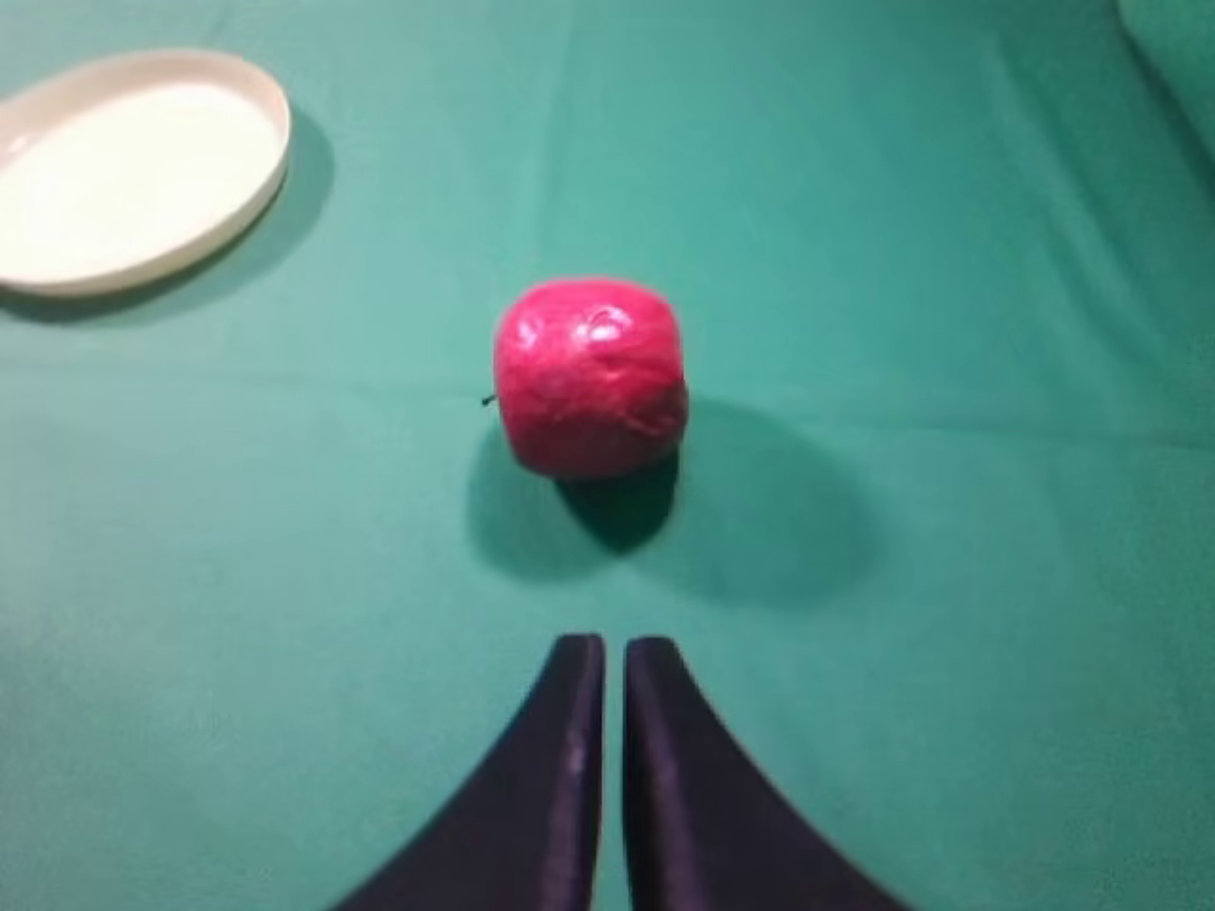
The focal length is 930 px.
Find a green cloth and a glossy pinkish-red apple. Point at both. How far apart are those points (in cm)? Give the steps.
Green cloth: at (921, 219), depth ~ 44.5 cm
Glossy pinkish-red apple: at (589, 359), depth ~ 31.8 cm
Offset in the image plane ~ 17.3 cm
Depth offset = 44.5 - 31.8 = 12.7 cm
Distance = sqrt(offset in the image plane**2 + depth offset**2) = sqrt(17.3**2 + 12.7**2) = 21.5 cm
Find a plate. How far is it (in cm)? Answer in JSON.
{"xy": [141, 160], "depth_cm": 50.4}
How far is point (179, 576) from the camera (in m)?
0.367
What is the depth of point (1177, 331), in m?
0.399
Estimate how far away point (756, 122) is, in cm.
49.3
